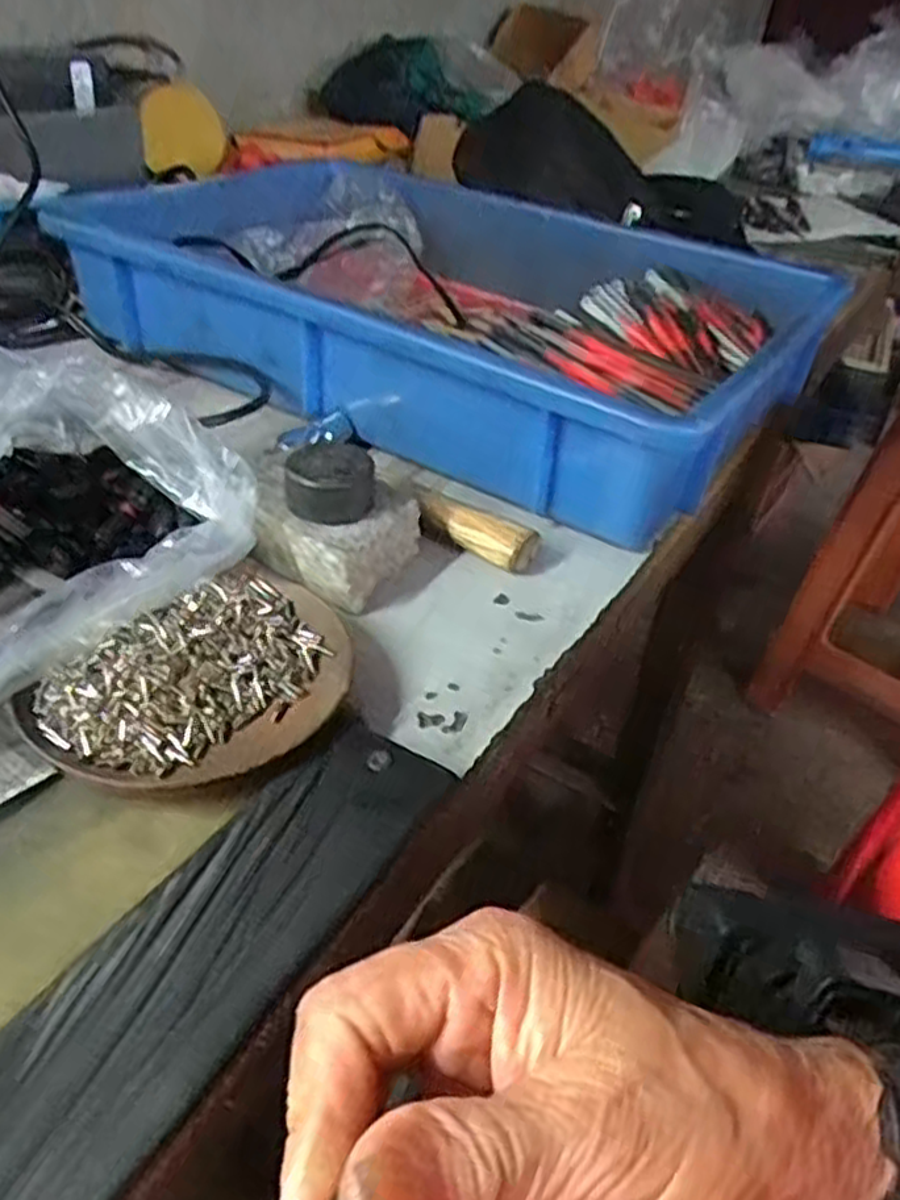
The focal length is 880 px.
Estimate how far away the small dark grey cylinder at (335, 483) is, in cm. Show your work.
Opposite edges: (284, 483), (375, 483)
Physical size ~ 4.0 cm
Apparent size = 375 - 284 = 91 px
Depth = focal length * physical size / apparent size = 880 * 4.0 / 91 = 38.7 cm
